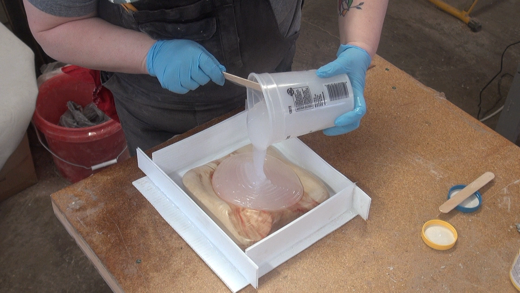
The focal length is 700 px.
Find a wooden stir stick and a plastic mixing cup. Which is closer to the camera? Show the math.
Wooden stir stick: at (466, 192), depth ~ 122.4 cm
Plastic mixing cup: at (295, 104), depth ~ 109.8 cm
Comparison: 109.8 < 122.4
Closer: plastic mixing cup
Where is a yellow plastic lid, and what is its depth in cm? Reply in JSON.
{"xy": [439, 235], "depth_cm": 118.0}
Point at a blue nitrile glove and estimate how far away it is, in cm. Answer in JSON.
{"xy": [357, 77], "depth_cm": 121.6}
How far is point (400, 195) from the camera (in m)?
1.25
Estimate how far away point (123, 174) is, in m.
1.26
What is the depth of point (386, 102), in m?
1.45
